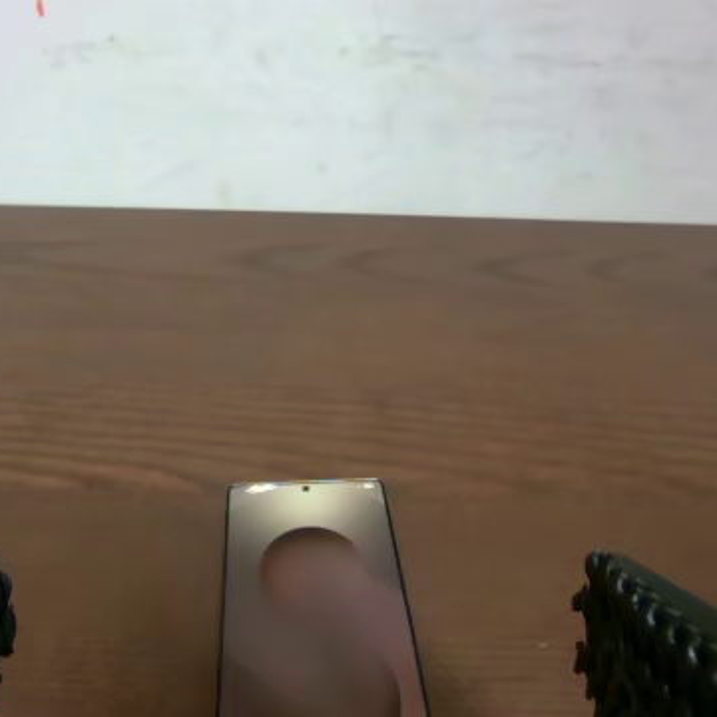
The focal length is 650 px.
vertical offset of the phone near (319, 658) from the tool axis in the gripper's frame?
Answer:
Down 0.145 metres.
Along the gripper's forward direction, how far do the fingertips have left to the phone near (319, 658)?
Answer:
Approximately 0.106 metres.
